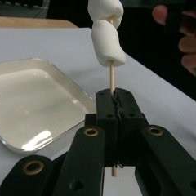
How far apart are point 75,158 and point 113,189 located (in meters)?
0.17

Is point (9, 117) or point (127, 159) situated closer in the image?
point (127, 159)

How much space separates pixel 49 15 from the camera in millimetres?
1272

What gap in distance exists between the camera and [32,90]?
10.72 inches

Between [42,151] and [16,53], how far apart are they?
212 mm

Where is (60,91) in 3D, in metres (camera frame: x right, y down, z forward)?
(-0.062, -0.010, 0.297)

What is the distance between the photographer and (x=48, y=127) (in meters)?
0.23

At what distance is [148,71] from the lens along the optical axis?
53.7 centimetres

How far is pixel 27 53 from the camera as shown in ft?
1.13

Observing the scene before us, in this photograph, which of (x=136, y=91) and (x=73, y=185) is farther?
(x=136, y=91)

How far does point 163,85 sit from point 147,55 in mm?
296

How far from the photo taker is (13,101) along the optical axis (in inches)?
9.47

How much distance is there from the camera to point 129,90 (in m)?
0.40

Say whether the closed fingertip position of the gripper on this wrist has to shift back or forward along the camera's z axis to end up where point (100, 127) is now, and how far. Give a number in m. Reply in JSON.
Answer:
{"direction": "back", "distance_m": 0.034}

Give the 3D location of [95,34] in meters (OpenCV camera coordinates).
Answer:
(-0.002, -0.045, 0.126)

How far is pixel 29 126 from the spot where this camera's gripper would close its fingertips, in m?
0.15

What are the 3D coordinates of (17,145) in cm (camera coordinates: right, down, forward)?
(-9.0, 5.4, 19.7)

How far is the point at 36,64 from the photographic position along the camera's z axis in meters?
0.31

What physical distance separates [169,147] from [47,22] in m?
0.58

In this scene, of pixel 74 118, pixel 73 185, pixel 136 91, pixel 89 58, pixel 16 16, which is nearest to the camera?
pixel 73 185

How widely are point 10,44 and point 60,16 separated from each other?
96.1 centimetres

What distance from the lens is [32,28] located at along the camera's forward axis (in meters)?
0.44

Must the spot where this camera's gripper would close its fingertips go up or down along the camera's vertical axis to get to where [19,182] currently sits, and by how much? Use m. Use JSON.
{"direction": "down", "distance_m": 0.017}

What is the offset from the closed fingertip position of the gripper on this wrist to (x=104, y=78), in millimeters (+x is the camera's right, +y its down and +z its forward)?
(5, -52, 282)

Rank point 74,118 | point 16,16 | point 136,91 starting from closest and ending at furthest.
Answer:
point 74,118 → point 136,91 → point 16,16

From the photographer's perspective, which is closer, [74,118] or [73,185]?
[73,185]

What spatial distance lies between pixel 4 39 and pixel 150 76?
381 mm
